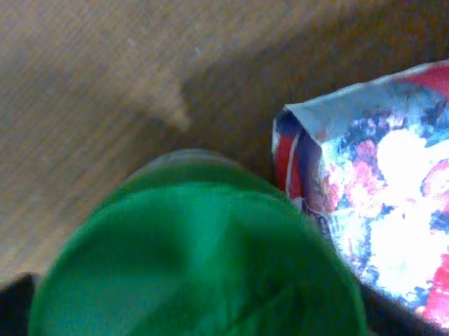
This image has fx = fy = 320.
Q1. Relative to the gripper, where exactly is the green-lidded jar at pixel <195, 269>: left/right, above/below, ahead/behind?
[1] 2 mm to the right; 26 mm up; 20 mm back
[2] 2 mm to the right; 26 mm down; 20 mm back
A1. 1

